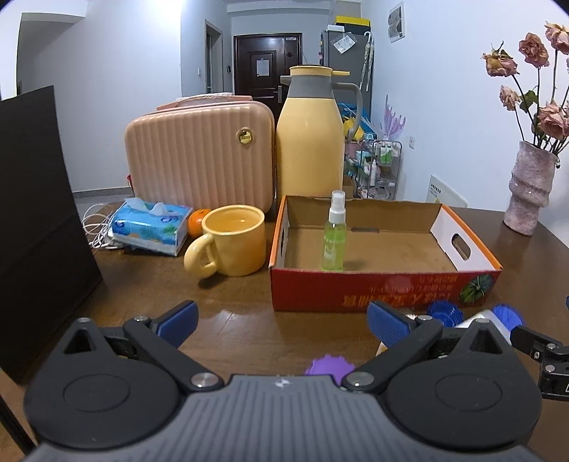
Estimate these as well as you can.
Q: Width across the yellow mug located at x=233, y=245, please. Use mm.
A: 109 mm
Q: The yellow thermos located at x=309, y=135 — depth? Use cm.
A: 45.4 cm
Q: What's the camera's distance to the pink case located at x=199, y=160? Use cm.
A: 46.8 cm
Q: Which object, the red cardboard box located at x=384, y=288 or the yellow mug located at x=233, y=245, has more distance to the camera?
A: the yellow mug
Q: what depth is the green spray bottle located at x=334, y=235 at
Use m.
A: 0.355 m
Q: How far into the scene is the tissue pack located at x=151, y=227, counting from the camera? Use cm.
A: 40.8 cm
